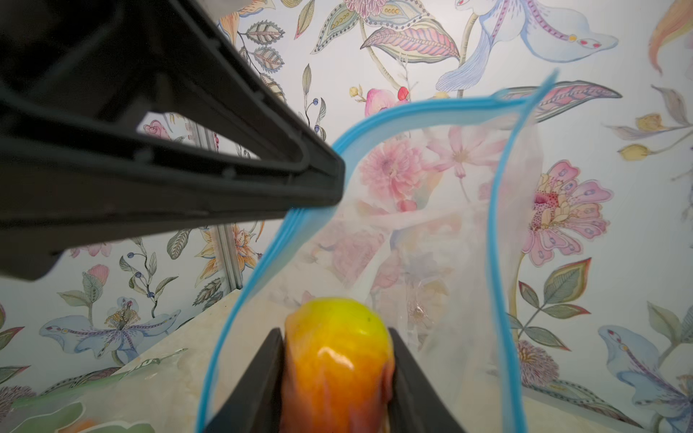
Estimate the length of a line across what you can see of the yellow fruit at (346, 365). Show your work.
Actual span ≈ 3.2 cm
Edges: (285, 365), (394, 366)
Span in the image = √((394 - 285)² + (366 - 365)²) = 109 px
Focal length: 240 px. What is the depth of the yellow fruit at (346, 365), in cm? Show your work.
Distance from the camera = focal length · actual span / span in the image = 240 · 3.2 / 109 = 7.0 cm
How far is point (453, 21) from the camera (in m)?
0.339
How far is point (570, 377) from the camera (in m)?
0.385
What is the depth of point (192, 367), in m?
0.486
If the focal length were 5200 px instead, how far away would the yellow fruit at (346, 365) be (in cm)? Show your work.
Distance from the camera = focal length · actual span / span in the image = 5200 · 3.2 / 109 = 152.7 cm
